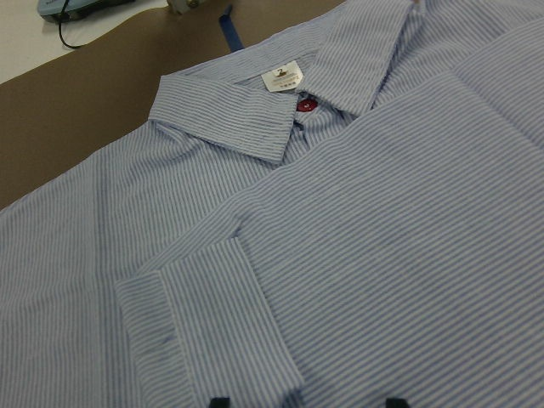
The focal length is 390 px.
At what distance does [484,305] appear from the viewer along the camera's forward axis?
0.516ft

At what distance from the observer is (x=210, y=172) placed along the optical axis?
0.242 metres

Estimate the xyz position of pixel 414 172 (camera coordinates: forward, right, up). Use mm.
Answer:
(202, 73, 15)

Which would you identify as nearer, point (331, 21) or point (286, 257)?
point (286, 257)

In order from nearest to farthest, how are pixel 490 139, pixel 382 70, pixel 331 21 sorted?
pixel 490 139, pixel 382 70, pixel 331 21

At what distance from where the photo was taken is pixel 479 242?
0.173 m

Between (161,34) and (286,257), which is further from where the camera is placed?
(161,34)

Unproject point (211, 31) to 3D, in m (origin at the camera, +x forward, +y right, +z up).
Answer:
(0.320, -0.050, 0.139)

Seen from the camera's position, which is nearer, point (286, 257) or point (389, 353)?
point (389, 353)

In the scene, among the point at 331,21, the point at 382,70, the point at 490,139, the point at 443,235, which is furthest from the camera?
the point at 331,21

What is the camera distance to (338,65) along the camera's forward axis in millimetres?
257

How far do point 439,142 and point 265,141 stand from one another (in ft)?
0.324

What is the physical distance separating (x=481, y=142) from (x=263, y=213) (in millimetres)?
120

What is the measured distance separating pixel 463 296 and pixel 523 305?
0.071 ft

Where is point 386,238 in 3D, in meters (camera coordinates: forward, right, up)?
(0.186, 0.054, -0.017)

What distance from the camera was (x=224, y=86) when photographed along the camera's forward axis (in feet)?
0.893

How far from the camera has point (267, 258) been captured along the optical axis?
197 millimetres

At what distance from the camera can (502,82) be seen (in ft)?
0.727

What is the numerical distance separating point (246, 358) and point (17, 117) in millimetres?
289

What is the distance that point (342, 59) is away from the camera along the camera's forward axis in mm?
258

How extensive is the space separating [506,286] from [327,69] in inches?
6.62

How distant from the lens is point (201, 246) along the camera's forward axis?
0.214m

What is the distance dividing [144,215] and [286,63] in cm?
14.2
